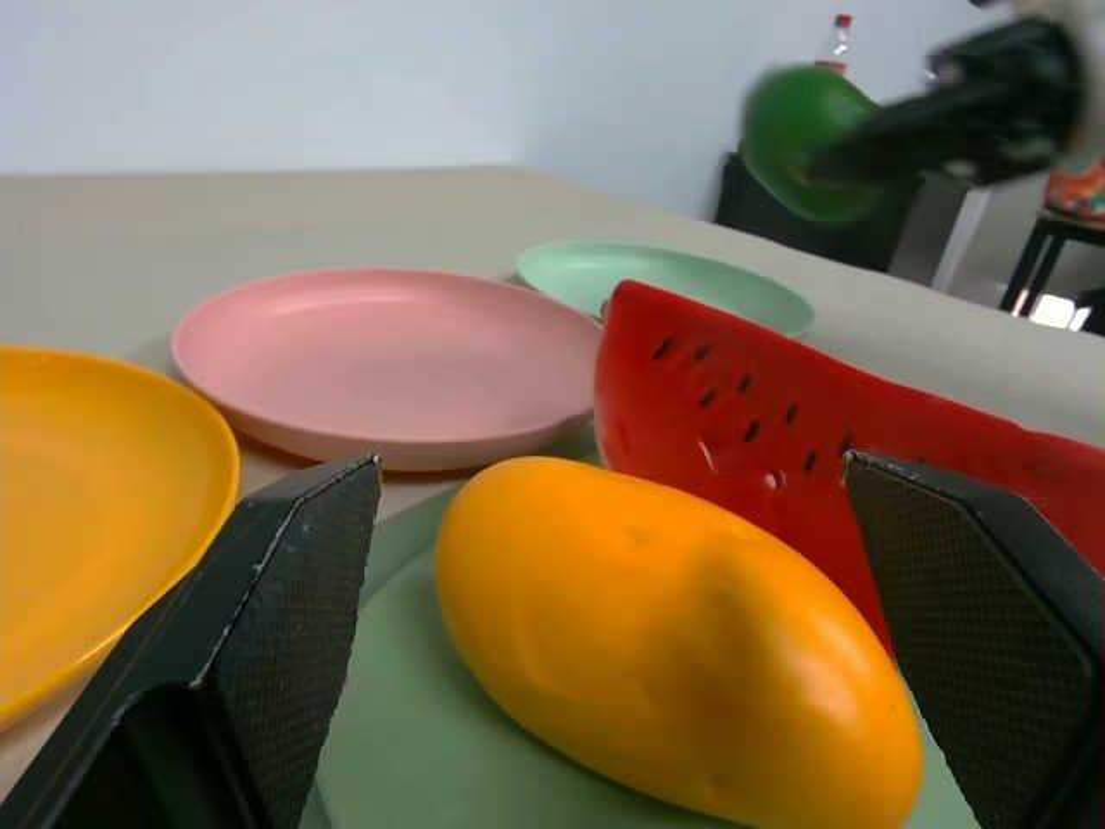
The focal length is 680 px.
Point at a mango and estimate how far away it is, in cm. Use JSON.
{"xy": [643, 629], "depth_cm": 12.4}
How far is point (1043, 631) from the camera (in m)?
0.061
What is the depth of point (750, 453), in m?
0.191
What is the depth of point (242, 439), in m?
0.250
